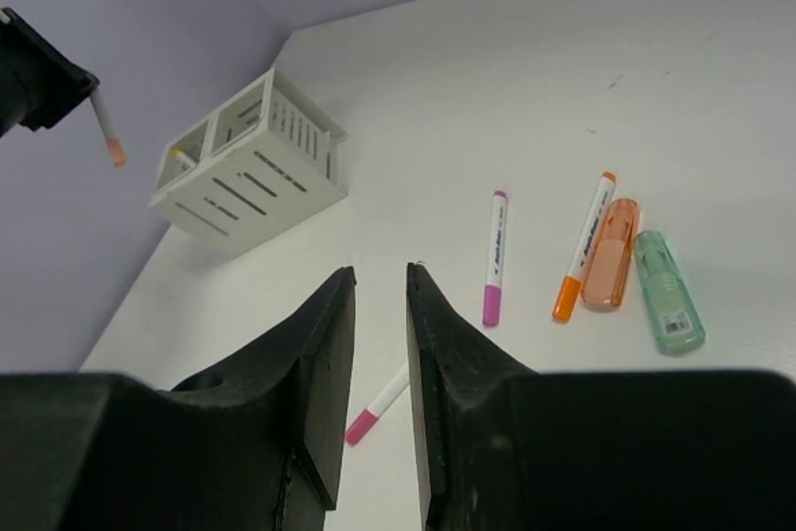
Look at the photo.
Q1. Along the approach vector, what's the offset from the TCP to the orange-ended pen at pixel (571, 285)? Answer in a sentence.
A1. The orange-ended pen at pixel (571, 285) is 0.121 m ahead.

Q2. In the approach direction, what's the distance between the fingertips and the mint-green marker? Answer in a sentence.
A2. The mint-green marker is 0.073 m ahead.

Q3. How should I move, left or right, to get my gripper in line with the mint-green marker? Tell me briefly.
A3. Easy: right.

Q4. Compared with the jaws, is the orange-ended pen at pixel (571, 285) on the left or the right? Answer in a sentence.
A4. That's right.

Q5. Tell me whether the jaws would still fall short of the white organiser box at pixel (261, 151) once pushed 0.7 m along their axis.
A5. no

Q6. right shift needed to reach the white organiser box?
A6. no

